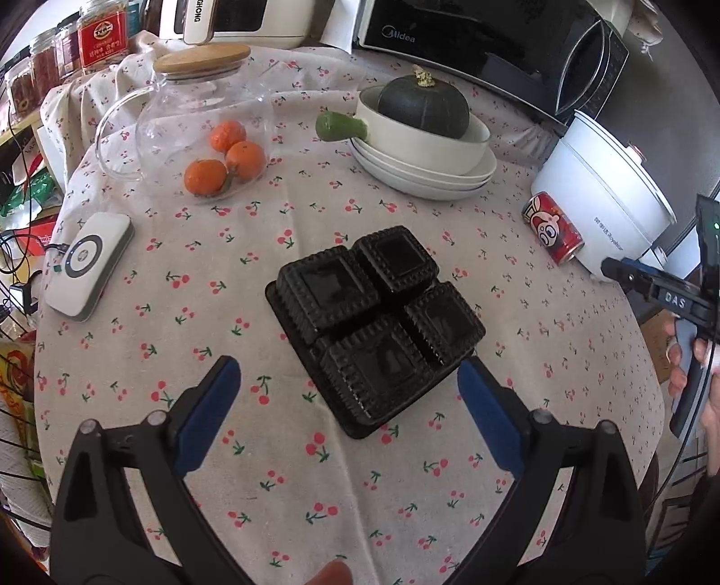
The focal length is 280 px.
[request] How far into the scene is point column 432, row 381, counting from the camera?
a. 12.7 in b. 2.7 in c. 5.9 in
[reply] c
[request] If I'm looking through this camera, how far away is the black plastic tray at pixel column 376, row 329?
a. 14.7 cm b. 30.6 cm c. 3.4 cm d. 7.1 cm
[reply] a
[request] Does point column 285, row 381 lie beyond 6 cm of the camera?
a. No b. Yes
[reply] b
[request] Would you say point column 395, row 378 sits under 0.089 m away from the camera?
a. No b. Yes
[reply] a
